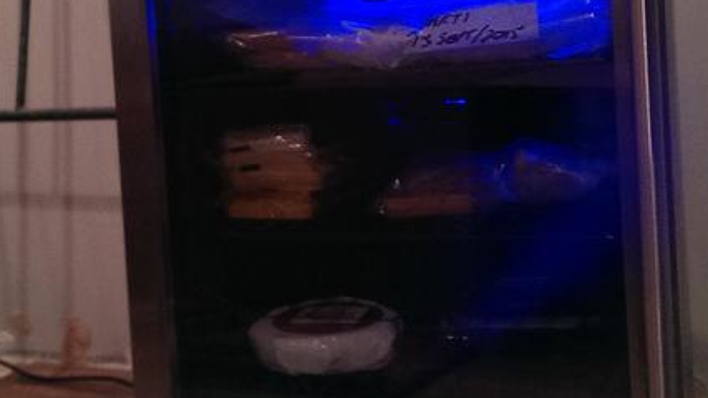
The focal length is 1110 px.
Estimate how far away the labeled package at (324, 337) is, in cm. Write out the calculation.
Edges: (251, 344), (399, 331)
Physical size ≈ 13.8 cm
Size in pixels = √((399 - 251)² + (344 - 331)²) = 149 px
Distance = focal length · physical size / size in pixels = 1110 · 13.8 / 149 = 102.8 cm
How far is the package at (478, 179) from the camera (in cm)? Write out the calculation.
Edges: (379, 199), (605, 170)
Physical size ≈ 19.7 cm
Size in pixels = √((605 - 379)² + (199 - 170)²) = 228 px
Distance = focal length · physical size / size in pixels = 1110 · 19.7 / 228 = 95.9 cm
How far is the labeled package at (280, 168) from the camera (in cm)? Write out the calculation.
Edges: (220, 173), (328, 173)
Physical size ≈ 9.9 cm
Size in pixels = 328 - 220 = 108 px
Distance = focal length · physical size / size in pixels = 1110 · 9.9 / 108 = 101.8 cm
